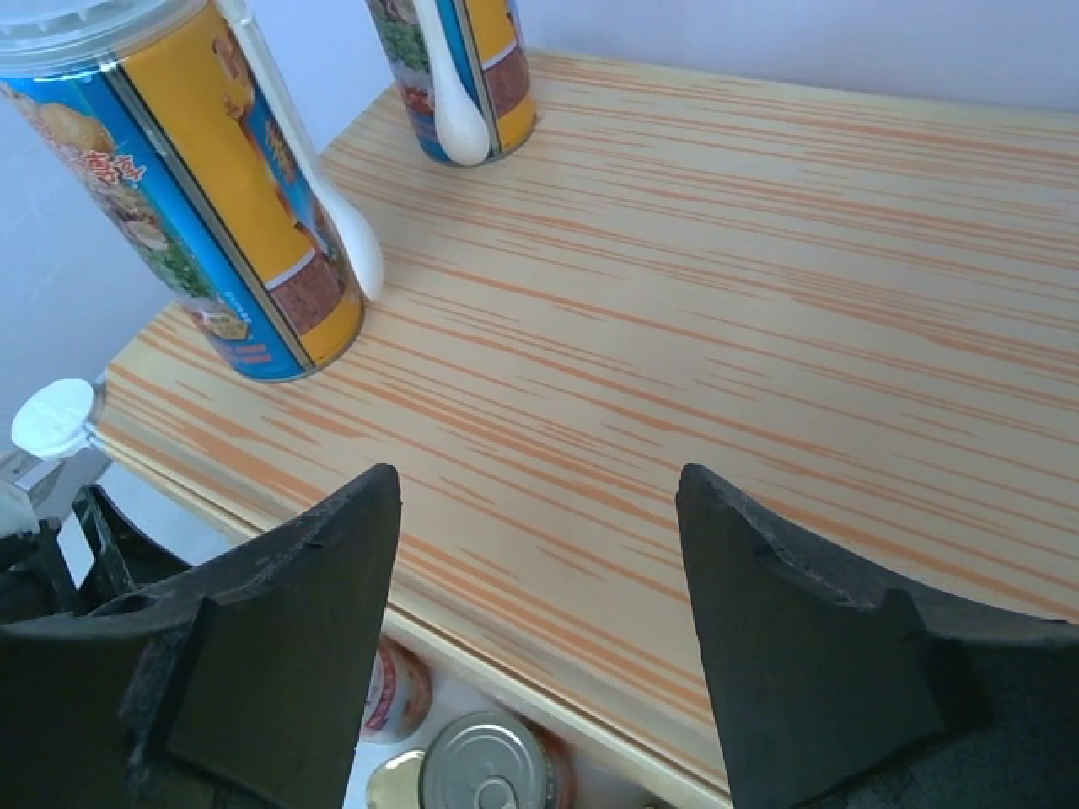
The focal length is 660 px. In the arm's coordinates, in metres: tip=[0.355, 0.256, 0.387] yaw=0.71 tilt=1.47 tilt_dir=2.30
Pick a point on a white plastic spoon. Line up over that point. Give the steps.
White plastic spoon: at (459, 118)
Going straight down, the gripper lands at: (582, 573)
Gap right in the picture ~ -0.045 m
Gap up in the picture ~ 0.206 m
Picture right, in the arm's axes = (cos(yaw), sin(yaw)) = (cos(0.71), sin(0.71)) = (0.758, 0.652)
Picture up, in the arm's axes = (-sin(yaw), cos(yaw)) = (-0.652, 0.758)
Move = gap right * picture right + gap up * picture up = -0.045 * (0.758, 0.652) + 0.206 * (-0.652, 0.758) = (-0.168, 0.127) m
Goal = tip + move = (0.355, 0.256) + (-0.168, 0.127) = (0.187, 0.383) m
Length of the move = sqrt((-0.168)**2 + 0.127**2) = 0.211 m
Lined up before the move (within 0.02 m)? 0.211 >= 0.02, so no
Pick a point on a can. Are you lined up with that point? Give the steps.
Can: at (144, 93)
Going straight down, the gripper lands at: (582, 573)
Gap right in the picture ~ -0.096 m
Gap up in the picture ~ 0.098 m
Picture right, in the arm's axes = (cos(yaw), sin(yaw)) = (cos(0.71), sin(0.71)) = (0.758, 0.652)
Picture up, in the arm's axes = (-sin(yaw), cos(yaw)) = (-0.652, 0.758)
Move = gap right * picture right + gap up * picture up = -0.096 * (0.758, 0.652) + 0.098 * (-0.652, 0.758) = (-0.137, 0.012) m
Goal = tip + move = (0.355, 0.256) + (-0.137, 0.012) = (0.218, 0.268) m
Length of the move = sqrt((-0.137)**2 + 0.012**2) = 0.138 m
Lined up (within 0.02 m)? 0.138 >= 0.02, so no
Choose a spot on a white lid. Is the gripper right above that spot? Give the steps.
White lid: at (51, 428)
Going straight down, the gripper lands at: (582, 573)
Gap right in the picture ~ -0.217 m
Gap up in the picture ~ 0.072 m
Picture right, in the arm's axes = (cos(yaw), sin(yaw)) = (cos(0.71), sin(0.71)) = (0.758, 0.652)
Picture up, in the arm's axes = (-sin(yaw), cos(yaw)) = (-0.652, 0.758)
Move = gap right * picture right + gap up * picture up = -0.217 * (0.758, 0.652) + 0.072 * (-0.652, 0.758) = (-0.211, -0.087) m
Goal = tip + move = (0.355, 0.256) + (-0.211, -0.087) = (0.144, 0.169) m
Length of the move = sqrt((-0.211)**2 + (-0.087)**2) = 0.228 m
Lined up (within 0.02 m)? 0.228 >= 0.02, so no
